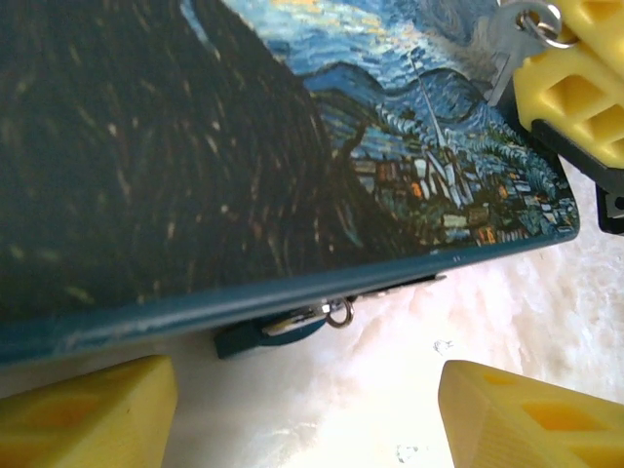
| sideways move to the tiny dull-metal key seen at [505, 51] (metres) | 0.047 to the right |
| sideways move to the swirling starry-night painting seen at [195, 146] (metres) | 0.013 to the left |
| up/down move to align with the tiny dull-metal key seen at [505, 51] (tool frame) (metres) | 0.072 up |
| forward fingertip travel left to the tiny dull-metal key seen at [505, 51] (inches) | 1.2 |
